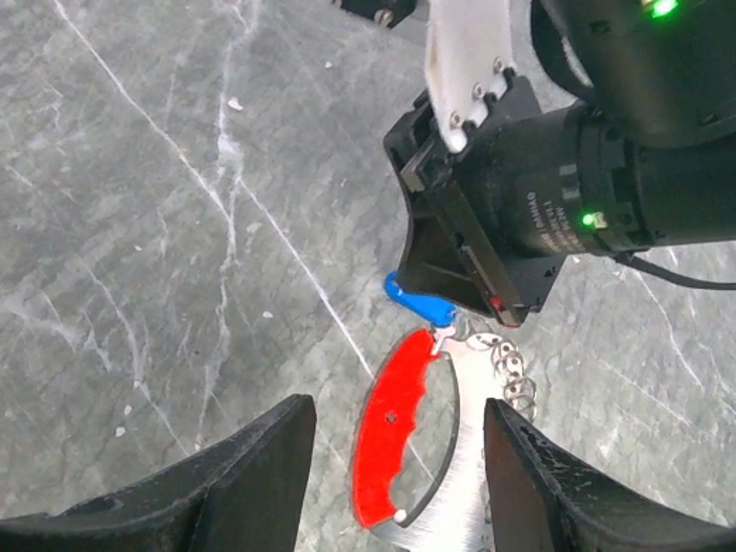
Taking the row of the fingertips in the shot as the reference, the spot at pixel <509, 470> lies below it.
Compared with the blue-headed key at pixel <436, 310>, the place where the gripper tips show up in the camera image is lower.
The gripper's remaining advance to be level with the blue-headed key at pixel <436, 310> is 0.15 m.
